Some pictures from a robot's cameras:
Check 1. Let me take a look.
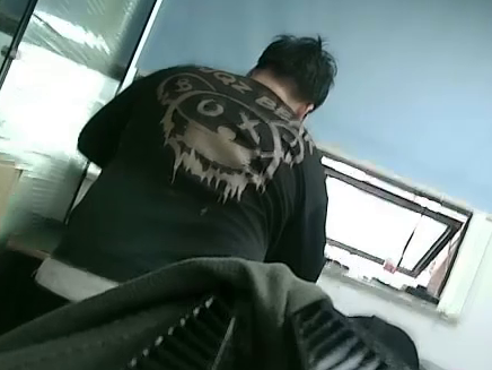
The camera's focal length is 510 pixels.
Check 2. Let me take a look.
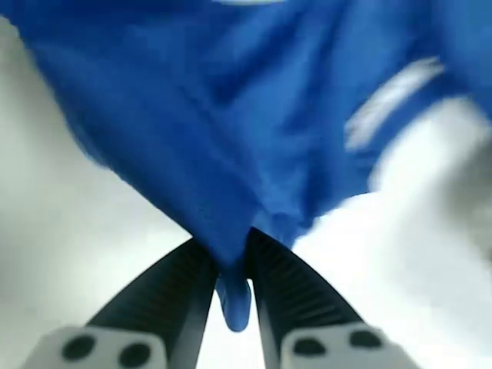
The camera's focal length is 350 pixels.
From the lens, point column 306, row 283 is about 0.3 feet away.
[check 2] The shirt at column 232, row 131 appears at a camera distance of 0.5 feet.
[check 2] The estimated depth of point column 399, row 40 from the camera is 0.5 feet.
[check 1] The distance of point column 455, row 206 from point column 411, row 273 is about 1.3 feet.
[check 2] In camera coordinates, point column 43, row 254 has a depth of 0.5 feet.
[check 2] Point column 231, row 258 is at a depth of 0.4 feet.
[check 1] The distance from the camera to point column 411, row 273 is 8.2 feet.
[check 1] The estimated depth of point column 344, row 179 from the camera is 8.1 feet.
